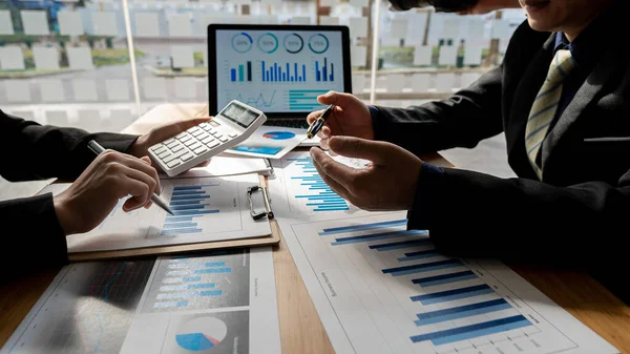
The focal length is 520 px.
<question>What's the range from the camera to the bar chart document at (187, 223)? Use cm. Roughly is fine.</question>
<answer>~71 centimetres</answer>
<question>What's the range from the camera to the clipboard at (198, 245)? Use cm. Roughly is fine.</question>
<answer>~65 centimetres</answer>
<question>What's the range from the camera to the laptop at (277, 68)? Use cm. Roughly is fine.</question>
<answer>~123 centimetres</answer>
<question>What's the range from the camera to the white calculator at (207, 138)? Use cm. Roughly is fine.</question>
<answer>~90 centimetres</answer>
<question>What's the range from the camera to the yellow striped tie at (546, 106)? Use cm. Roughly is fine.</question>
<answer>~88 centimetres</answer>
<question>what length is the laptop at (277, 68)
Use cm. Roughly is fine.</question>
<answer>~34 centimetres</answer>
